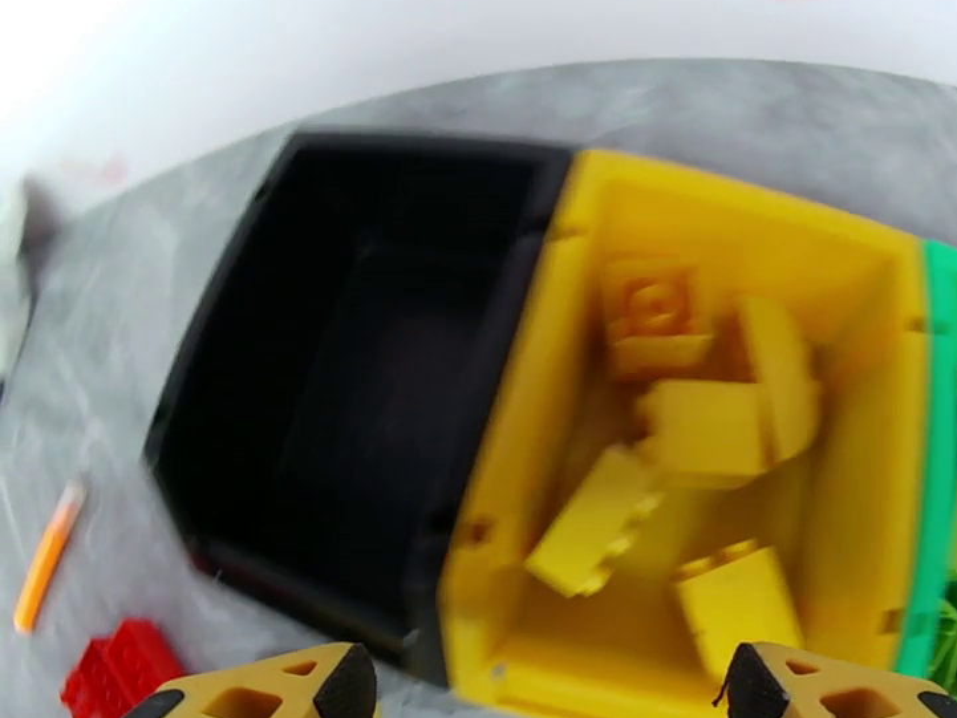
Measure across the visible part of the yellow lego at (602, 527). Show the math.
Physical size ≈ 2.5 cm
Edges: (568, 502), (629, 546)
Apparent size = √((629 − 568)² + (546 − 502)²) = 75 px
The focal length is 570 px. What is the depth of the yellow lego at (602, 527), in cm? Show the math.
Distance from the camera = focal length × physical size / apparent size = 570 × 2.5 / 75 = 19.0 cm
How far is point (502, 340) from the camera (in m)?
0.151
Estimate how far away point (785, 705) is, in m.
0.067
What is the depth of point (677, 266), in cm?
19.4
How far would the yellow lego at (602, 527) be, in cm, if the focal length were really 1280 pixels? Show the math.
Distance from the camera = focal length × physical size / apparent size = 1280 × 2.5 / 75 = 42.7 cm
